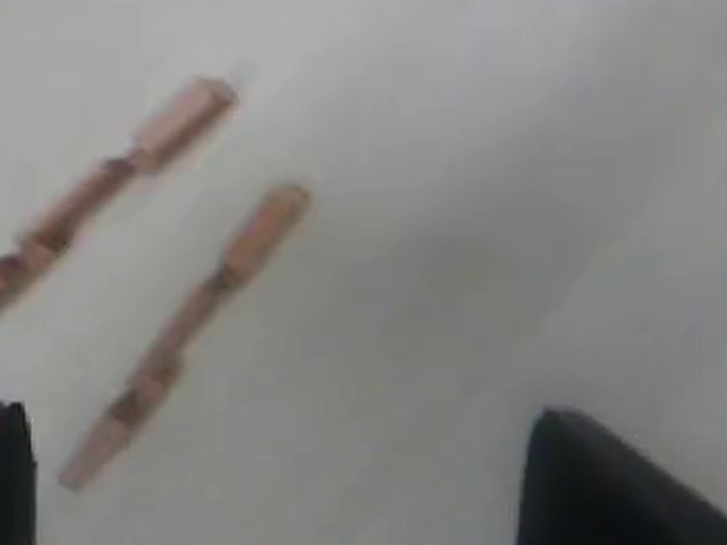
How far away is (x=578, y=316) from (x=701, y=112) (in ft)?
0.155

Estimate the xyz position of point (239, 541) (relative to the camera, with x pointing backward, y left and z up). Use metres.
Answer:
(-0.230, 0.028, -0.061)

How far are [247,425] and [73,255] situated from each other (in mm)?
55

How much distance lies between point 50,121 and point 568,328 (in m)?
0.122

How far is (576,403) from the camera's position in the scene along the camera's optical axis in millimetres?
219

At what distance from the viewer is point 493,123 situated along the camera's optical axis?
0.214 meters

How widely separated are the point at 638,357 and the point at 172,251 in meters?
0.102

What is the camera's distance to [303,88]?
218 mm

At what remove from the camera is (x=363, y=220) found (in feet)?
0.718

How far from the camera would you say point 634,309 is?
21.5cm

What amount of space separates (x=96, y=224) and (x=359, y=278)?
2.38 inches

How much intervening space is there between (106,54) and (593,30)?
0.340 ft

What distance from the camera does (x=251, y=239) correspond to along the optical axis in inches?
8.70

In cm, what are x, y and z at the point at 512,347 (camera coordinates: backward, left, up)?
(-21.9, -3.1, -1.6)

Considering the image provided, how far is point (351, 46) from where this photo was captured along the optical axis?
0.216 meters

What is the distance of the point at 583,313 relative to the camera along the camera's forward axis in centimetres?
21.6

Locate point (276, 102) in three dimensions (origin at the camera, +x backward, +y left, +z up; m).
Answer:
(-0.218, 0.019, 0.037)

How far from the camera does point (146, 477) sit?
0.230m
